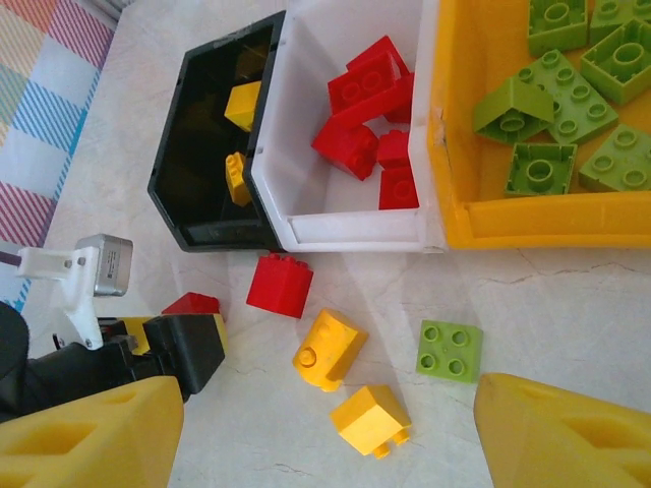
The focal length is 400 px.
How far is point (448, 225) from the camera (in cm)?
22.1
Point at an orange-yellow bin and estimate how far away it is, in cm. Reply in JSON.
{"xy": [549, 218], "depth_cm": 19.7}
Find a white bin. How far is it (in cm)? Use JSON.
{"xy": [346, 229], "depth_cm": 26.3}
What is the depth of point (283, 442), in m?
0.289
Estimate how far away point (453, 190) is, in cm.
20.9
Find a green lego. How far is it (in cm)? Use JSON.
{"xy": [448, 351], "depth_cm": 22.7}
